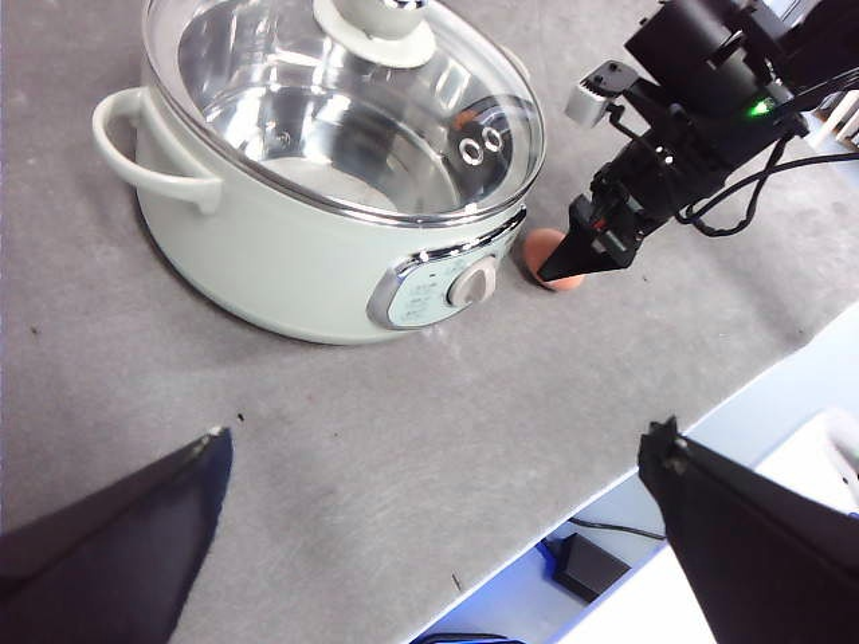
Do you know how wide the knob at (473, 287) is? Answer in centimetres. Answer: around 3.3 centimeters
I'd like the distance from the camera to the lid. Answer in centimetres. Answer: around 46.4 centimeters
Which is more close to camera, the brown egg or the knob at (473, 287)? Answer: the knob
how far away is the pot from the camera in this shot
Answer in centimetres. Answer: around 48.7 centimeters
